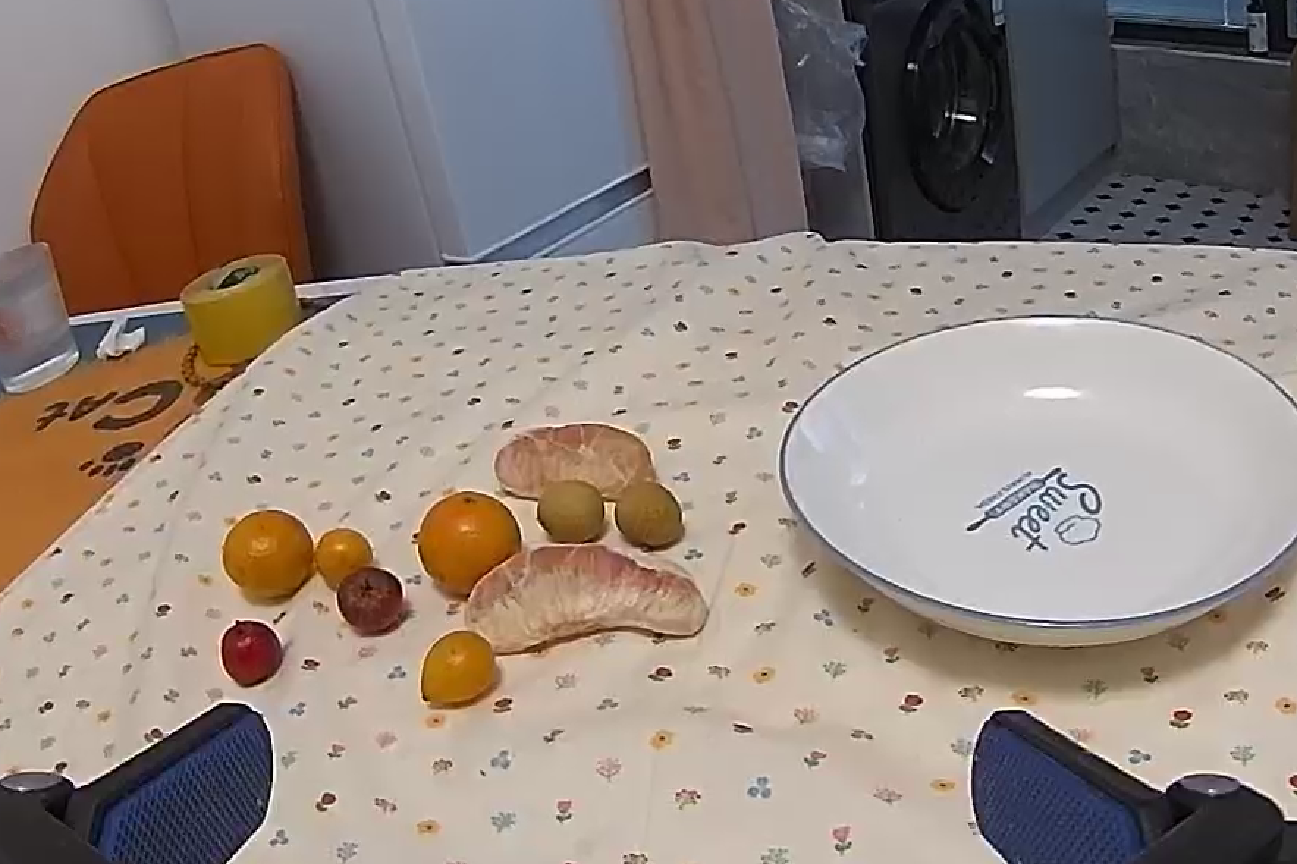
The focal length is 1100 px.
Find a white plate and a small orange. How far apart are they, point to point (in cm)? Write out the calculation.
White plate: at (1029, 481), depth: about 41.8 cm
Small orange: at (467, 534), depth: about 42.6 cm
Difference across the image: about 22.4 cm
Depth difference = 42.6 - 41.8 = 0.8 cm
Total distance = sqrt(difference across the image^2 + depth difference^2) = sqrt(22.4^2 + 0.8^2) = 22.4 cm
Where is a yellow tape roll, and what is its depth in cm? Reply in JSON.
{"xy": [238, 308], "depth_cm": 70.6}
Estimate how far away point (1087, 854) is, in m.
0.10
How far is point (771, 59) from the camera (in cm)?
143.3
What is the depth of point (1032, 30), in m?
2.16
